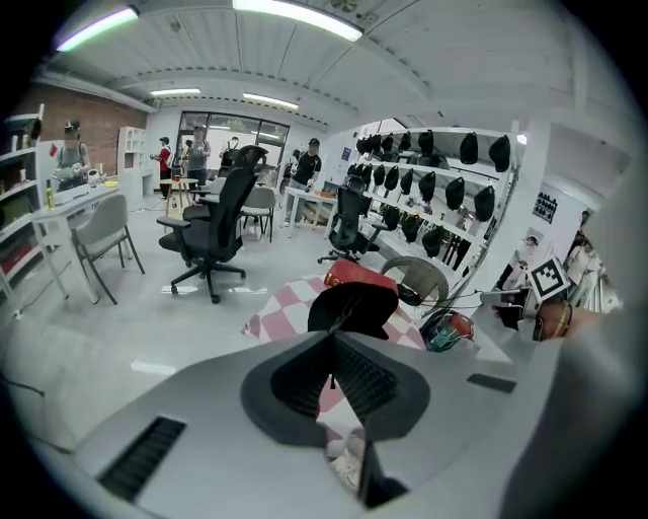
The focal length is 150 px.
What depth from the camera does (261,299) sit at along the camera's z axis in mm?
1234

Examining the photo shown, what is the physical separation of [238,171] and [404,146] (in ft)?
5.27

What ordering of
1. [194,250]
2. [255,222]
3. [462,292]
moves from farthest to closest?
[255,222]
[462,292]
[194,250]

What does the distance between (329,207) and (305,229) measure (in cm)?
102.4

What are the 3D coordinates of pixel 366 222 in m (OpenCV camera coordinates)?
(0.468, -0.427, 1.810)

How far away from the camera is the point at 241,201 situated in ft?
3.41

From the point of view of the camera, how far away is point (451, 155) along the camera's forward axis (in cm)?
133.3

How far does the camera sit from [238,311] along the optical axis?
1.05 m

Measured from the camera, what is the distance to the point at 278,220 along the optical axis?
10.360 ft

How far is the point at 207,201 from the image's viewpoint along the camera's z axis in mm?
1128

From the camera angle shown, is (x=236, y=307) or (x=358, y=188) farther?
(x=358, y=188)

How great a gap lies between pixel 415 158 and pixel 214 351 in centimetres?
250.6

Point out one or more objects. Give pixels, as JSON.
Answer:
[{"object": "bag", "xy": [353, 307]}]

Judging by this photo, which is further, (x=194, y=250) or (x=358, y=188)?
(x=358, y=188)

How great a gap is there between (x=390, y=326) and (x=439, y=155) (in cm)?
167.6

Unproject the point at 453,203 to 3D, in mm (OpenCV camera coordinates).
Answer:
(967, -419, 948)

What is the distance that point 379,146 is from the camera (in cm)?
165.6

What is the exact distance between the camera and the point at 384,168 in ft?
5.30
